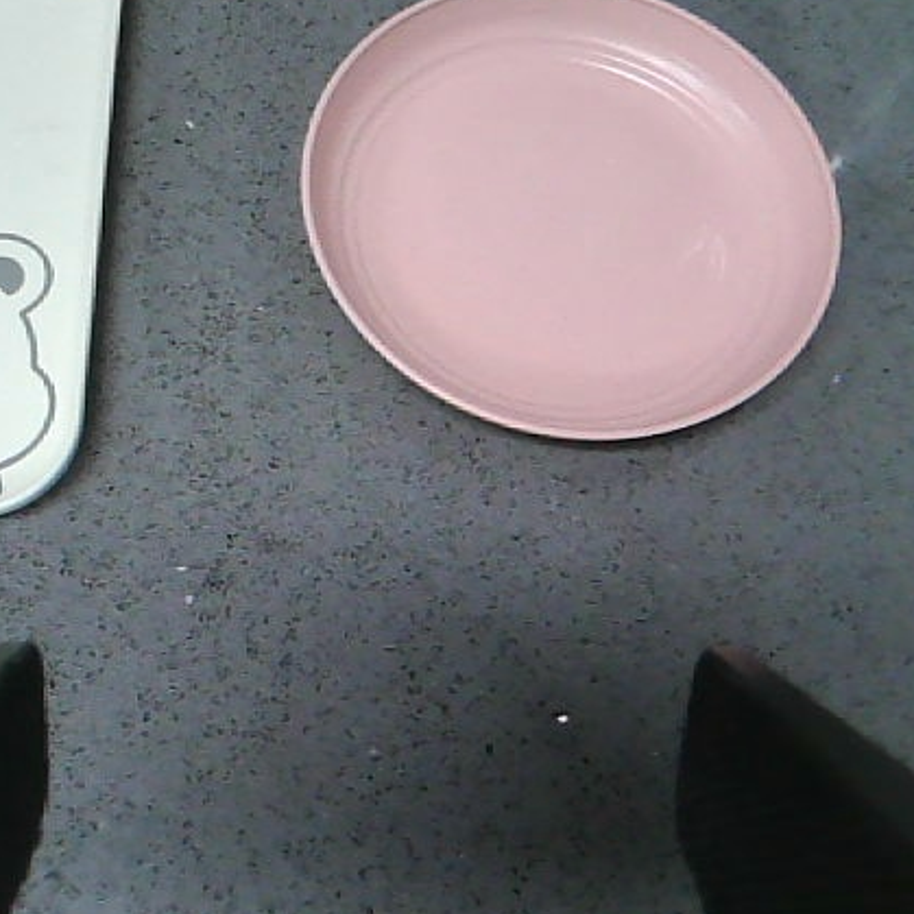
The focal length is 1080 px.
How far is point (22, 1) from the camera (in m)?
0.441
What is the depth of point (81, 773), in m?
0.343
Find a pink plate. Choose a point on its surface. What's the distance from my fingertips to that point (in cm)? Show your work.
Where the fingertips would meet: at (375, 729), depth ≈ 12.0 cm
Pink plate: at (572, 208), depth ≈ 42.5 cm
Ahead = object depth - fingertip depth = 42.5 - 12.0 = 30.5 cm
Right of the fingertips ≈ 7.7 cm
Down from the fingertips ≈ -12.9 cm
Straight-line distance = √(ahead² + right² + down²) = √(30.5² + 7.7² + (-12.9)²) = 34.0 cm
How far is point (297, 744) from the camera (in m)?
0.350
